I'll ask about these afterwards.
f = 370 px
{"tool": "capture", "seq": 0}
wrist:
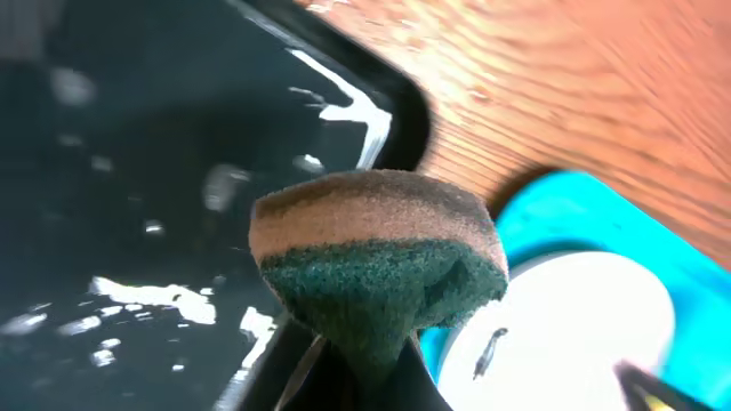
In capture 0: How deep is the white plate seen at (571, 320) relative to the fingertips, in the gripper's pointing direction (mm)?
Close to 136 mm.
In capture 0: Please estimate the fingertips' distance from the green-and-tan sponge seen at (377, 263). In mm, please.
Around 33 mm to the green-and-tan sponge seen at (377, 263).
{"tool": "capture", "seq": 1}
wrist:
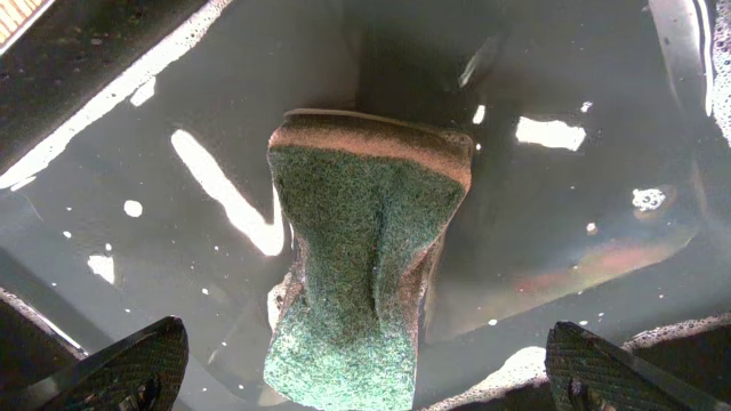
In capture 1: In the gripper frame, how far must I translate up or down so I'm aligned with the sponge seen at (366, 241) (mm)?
Shift 22 mm up to line up.
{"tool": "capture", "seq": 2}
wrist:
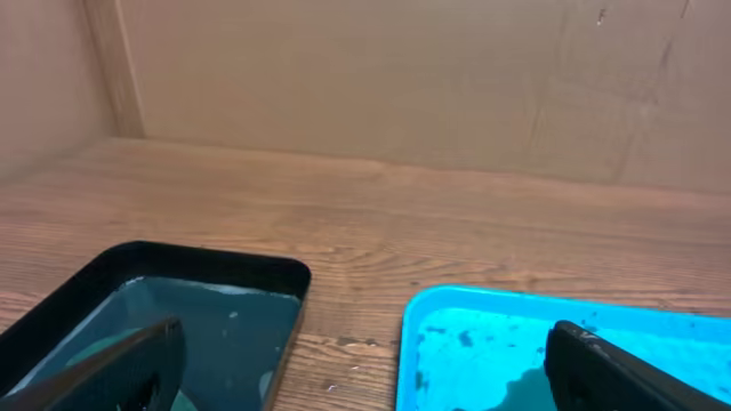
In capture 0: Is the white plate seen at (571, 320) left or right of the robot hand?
Right, that's it.
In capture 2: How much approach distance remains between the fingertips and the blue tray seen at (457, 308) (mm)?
Roughly 185 mm ahead of the tips.
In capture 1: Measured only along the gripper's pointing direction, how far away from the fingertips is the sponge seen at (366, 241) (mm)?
Looks like 11 mm.
